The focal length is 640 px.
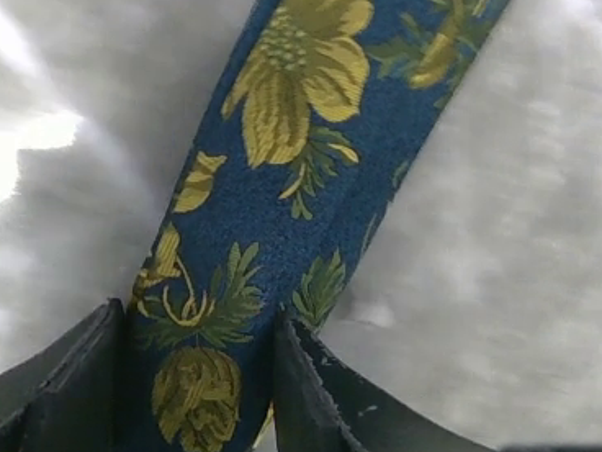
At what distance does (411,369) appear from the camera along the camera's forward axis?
0.170 meters

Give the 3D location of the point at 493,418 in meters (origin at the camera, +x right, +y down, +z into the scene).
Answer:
(0.052, 0.052, 0.180)

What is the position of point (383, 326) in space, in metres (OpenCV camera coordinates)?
(0.021, 0.026, 0.166)

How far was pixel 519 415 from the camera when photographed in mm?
182

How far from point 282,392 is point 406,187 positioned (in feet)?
0.203

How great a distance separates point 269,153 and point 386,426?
69mm

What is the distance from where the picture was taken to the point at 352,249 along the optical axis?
151mm

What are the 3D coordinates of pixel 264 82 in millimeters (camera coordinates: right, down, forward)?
(-8, -30, 134)

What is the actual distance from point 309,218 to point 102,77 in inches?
2.15

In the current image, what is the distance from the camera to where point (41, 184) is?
0.137 m

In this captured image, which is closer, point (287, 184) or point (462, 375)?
point (287, 184)

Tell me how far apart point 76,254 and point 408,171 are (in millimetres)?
81

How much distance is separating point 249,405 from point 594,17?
0.124 m

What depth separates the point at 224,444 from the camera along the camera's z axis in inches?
5.66

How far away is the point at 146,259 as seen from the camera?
14.2 centimetres

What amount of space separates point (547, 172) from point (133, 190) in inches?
4.05

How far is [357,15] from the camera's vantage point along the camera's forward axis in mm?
136

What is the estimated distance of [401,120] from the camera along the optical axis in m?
0.146

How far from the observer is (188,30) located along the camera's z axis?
139 millimetres

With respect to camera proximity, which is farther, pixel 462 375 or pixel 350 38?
pixel 462 375
